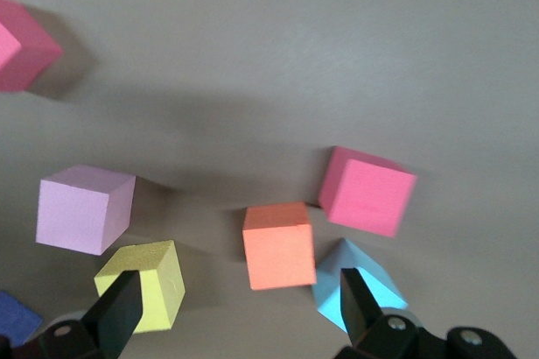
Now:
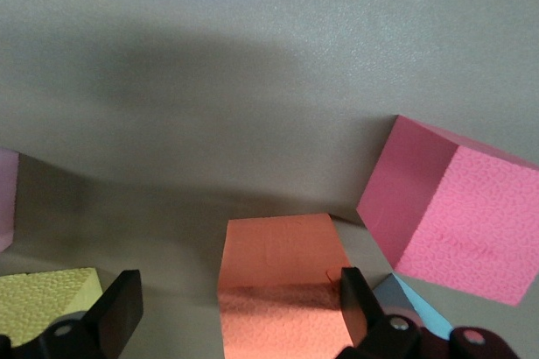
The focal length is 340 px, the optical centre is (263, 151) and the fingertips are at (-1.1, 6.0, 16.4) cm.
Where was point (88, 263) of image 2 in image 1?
[169, 237]
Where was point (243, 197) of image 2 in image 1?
[256, 193]
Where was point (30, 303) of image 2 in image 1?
[137, 264]
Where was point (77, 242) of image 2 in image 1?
[163, 224]
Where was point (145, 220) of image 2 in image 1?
[201, 209]
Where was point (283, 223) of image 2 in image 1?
[278, 208]
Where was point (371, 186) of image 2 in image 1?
[324, 184]
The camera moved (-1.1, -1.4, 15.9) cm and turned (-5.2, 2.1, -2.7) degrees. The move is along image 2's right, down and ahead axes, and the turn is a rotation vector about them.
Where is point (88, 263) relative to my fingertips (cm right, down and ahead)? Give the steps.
Match in image 1: (169, 237)
Lens distortion: small
With the camera's turn undone = (169, 237) rotated by (5.2, -2.1, 2.7) degrees = (154, 201)
Shift in x = 154 - 88 = 66 px
Pixels from centre = 154 - 263 = -109 px
Depth = (focal length * move right - pixels from centre * move ahead) / shift = (340 * (-1.1) - (-109) * 15.9) / 66 = (-374 - (-1733.1)) / 66 = 1359.1 / 66 = 20.6 cm
Right of the camera = (x - centre x) * depth / focal length = (88 - 263) * 20.6 / 340 = -10.6 cm
Down from the camera = (y - centre y) * depth / focal length = (263 - 151) * 20.6 / 340 = 6.8 cm
From the fingertips = (right, down, depth) - fingertips = (-10.6, 6.8, 20.6) - (-1.1, 6.0, 16.4) = (-9.5, 0.8, 4.2) cm
If I closed now, would that point be between the fingertips? no
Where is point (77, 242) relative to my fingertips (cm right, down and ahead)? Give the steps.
Match in image 1: (163, 224)
Lens distortion: small
With the camera's turn undone = (163, 224) rotated by (5.2, -2.1, 2.7) degrees = (148, 188)
Shift in x = 148 - 77 = 71 px
Pixels from centre = 148 - 263 = -115 px
Depth = (focal length * move right - pixels from centre * move ahead) / shift = (340 * (-1.1) - (-115) * 15.9) / 71 = (-374 - (-1828.5)) / 71 = 1454.5 / 71 = 20.5 cm
Right of the camera ≈ -11.3 cm
Down from the camera ≈ 5.6 cm
From the fingertips = (right, down, depth) - fingertips = (-11.3, 5.6, 20.5) - (-1.1, 6.0, 16.4) = (-10.2, -0.4, 4.1) cm
If I closed now, would that point be between the fingertips? no
